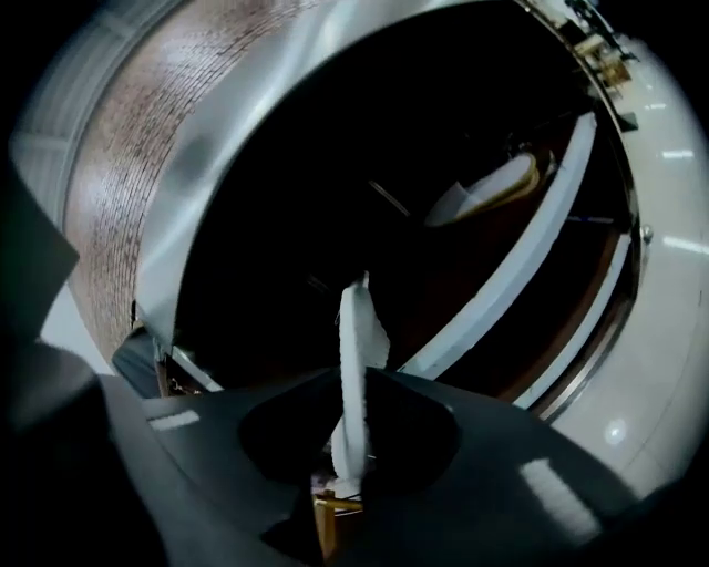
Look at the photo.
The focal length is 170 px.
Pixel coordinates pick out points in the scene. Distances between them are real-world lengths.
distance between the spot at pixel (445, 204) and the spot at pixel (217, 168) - 792 mm
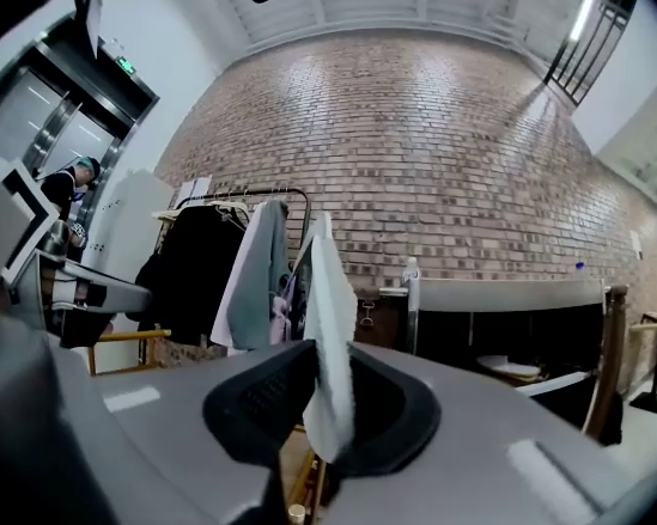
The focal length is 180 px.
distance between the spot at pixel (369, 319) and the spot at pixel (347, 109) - 1584 mm
